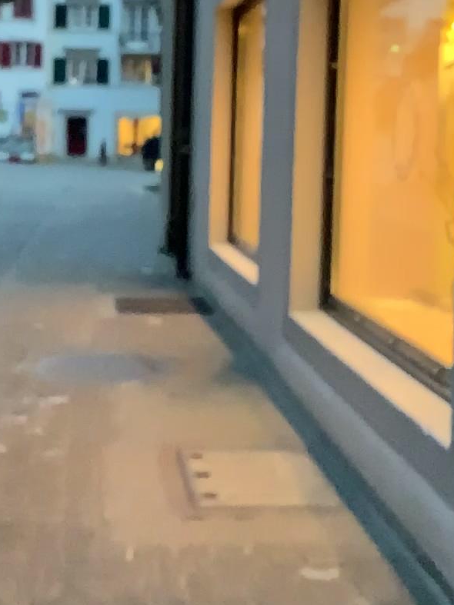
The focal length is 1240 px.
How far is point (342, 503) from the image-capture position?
396cm

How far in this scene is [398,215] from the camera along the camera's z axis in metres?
4.53

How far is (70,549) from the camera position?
346cm

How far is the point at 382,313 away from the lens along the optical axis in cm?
467

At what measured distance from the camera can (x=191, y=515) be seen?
12.3 ft
